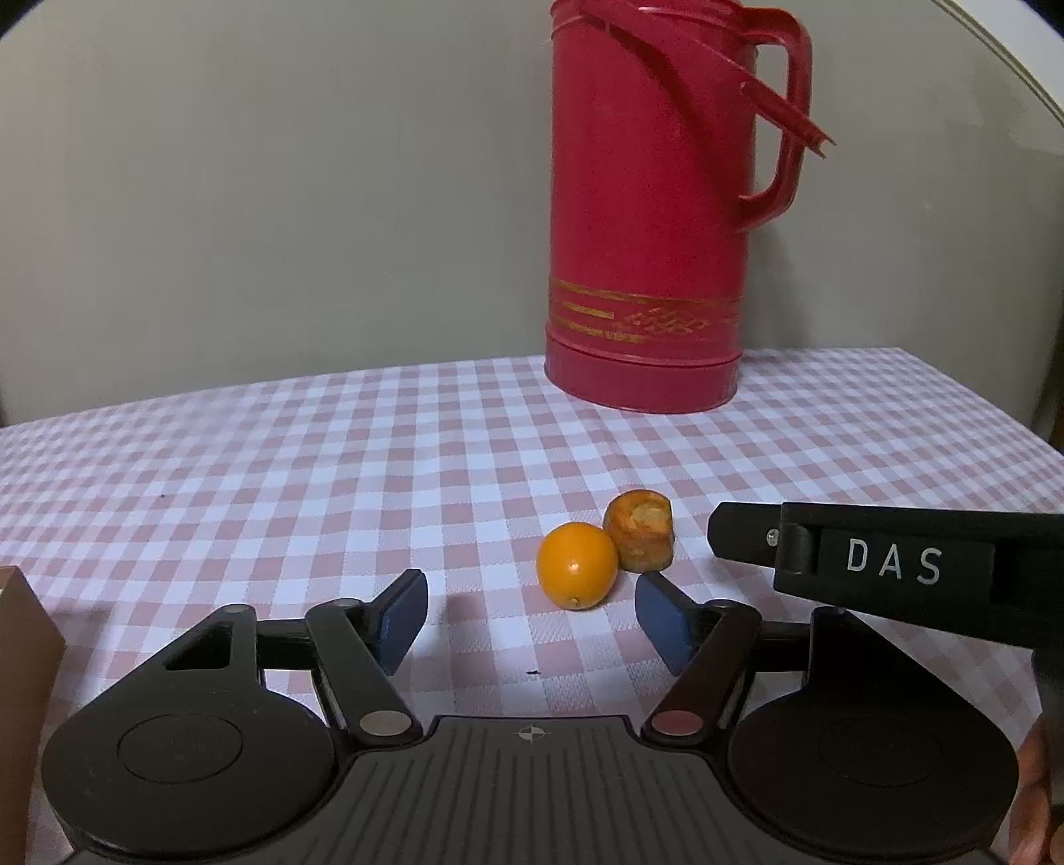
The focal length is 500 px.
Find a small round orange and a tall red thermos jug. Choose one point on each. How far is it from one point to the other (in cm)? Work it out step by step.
Small round orange: pixel (578, 553), depth ~ 17.4 cm
Tall red thermos jug: pixel (659, 97), depth ~ 22.1 cm
Gap in the image plane ~ 24.5 cm
Depth gap = 22.1 - 17.4 = 4.7 cm
Total distance = sqrt(gap in the image plane**2 + depth gap**2) = sqrt(24.5**2 + 4.7**2) = 24.9 cm
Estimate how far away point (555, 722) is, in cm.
6.3
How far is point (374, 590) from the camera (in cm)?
18.9
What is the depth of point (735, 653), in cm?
7.8
